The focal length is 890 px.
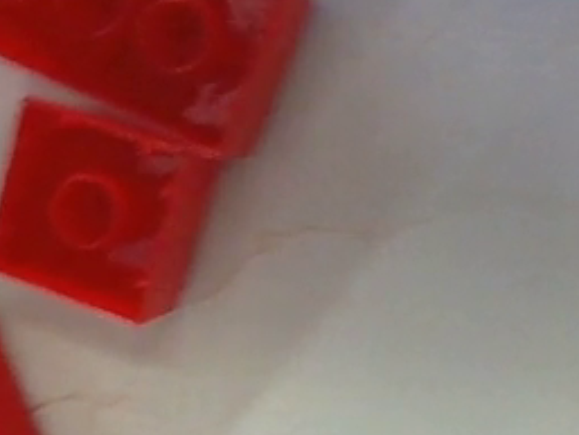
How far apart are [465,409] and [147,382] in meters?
0.061

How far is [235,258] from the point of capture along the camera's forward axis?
0.169m

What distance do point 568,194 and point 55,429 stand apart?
0.110 meters

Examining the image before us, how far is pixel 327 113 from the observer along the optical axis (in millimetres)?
164

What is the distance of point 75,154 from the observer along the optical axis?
0.151 meters

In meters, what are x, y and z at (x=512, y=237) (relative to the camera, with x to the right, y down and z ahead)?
(0.039, 0.004, 0.158)

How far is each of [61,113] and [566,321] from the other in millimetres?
94

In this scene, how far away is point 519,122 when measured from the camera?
0.516 ft

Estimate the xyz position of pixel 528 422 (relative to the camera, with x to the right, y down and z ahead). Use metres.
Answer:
(0.043, 0.037, 0.159)

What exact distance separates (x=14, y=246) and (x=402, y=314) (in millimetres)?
71

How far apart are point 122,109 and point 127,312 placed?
34 millimetres

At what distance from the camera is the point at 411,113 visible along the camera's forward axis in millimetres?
161

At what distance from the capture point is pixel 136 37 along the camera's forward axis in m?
0.149

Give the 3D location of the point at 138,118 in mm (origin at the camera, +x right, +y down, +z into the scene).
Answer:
(-25, -16, 147)

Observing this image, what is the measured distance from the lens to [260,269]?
0.168 meters

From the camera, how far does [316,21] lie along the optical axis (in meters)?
0.164

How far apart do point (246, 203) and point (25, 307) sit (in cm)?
5.1

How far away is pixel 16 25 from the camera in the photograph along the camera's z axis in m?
0.153
